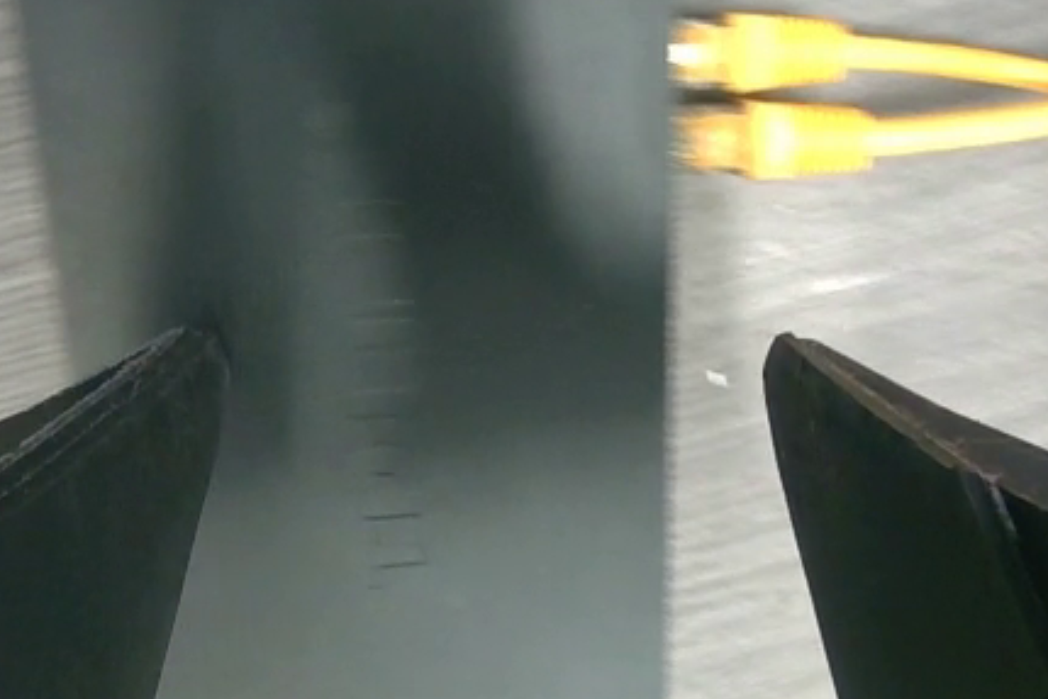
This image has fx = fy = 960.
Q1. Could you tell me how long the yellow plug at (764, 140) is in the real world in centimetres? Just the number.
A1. 3

